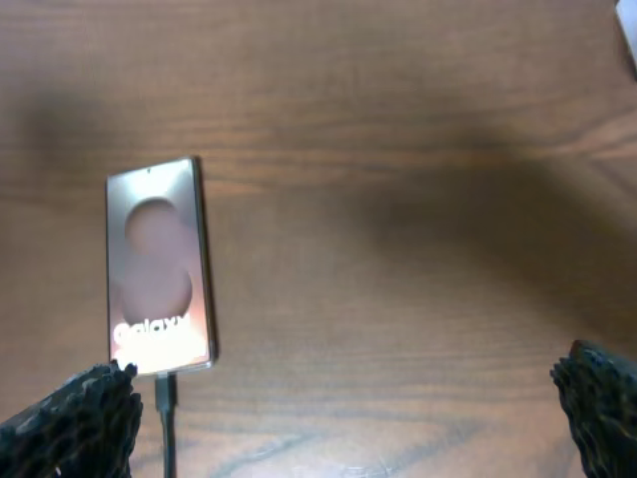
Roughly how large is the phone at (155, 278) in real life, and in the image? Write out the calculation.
Real size: about 16.4 cm
Edge pixels: (147, 168), (163, 372)
Apparent size = sqrt((163 - 147)^2 + (372 - 168)^2) = 205 px
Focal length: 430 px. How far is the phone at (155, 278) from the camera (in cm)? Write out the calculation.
Distance = focal length * real size / apparent size = 430 * 16.4 / 205 = 34.4 cm
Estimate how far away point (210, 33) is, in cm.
40.1
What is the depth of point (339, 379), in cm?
29.6
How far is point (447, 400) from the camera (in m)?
0.286
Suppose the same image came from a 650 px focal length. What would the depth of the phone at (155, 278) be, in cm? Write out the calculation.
Distance = focal length * real size / apparent size = 650 * 16.4 / 205 = 52.0 cm
